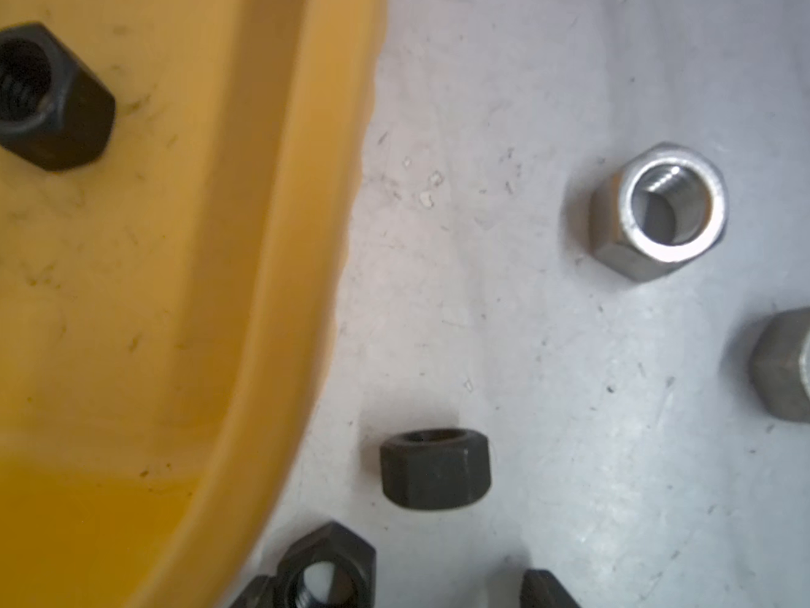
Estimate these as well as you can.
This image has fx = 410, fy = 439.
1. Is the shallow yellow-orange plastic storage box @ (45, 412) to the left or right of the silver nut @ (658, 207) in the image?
left
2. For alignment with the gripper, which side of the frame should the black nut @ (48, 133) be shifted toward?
right
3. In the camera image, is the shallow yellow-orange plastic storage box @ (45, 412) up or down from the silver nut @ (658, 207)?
down
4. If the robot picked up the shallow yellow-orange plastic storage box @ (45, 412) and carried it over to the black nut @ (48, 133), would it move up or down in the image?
up
